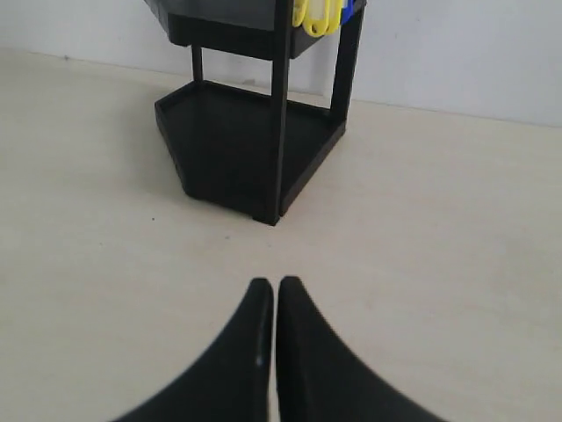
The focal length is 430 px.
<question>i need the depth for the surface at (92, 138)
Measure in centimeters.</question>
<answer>roughly 54.1 cm</answer>
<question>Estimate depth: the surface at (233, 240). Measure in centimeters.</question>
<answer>roughly 39.8 cm</answer>
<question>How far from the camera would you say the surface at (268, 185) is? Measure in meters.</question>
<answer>roughly 0.397 m</answer>
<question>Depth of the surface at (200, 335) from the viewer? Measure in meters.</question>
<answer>roughly 0.314 m</answer>
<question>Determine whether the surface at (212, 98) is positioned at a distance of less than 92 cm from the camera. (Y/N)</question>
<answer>Y</answer>
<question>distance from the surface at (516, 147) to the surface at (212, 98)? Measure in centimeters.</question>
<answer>roughly 41.5 cm</answer>
